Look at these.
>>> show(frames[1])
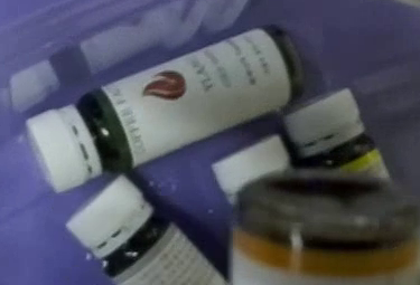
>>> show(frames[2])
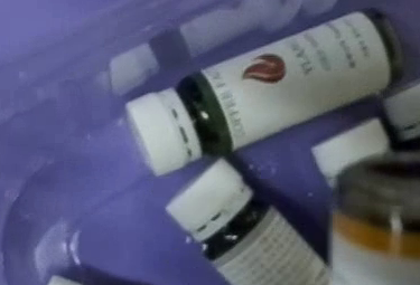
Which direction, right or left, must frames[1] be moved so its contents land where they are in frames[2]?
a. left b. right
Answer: b
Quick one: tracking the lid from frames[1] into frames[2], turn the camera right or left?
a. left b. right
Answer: b
